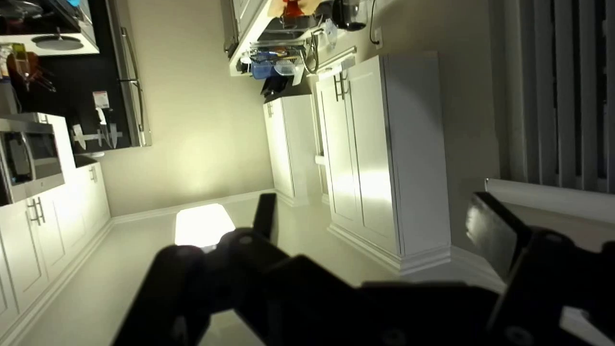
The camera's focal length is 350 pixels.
camera range to the spot at (221, 186): 14.8 ft
distant one of the spot at (154, 41), the spot at (380, 173): the spot at (154, 41)
camera depth of the spot at (290, 48): 12.2 ft
the spot at (356, 53) → the spot at (115, 142) length: 7.9 ft
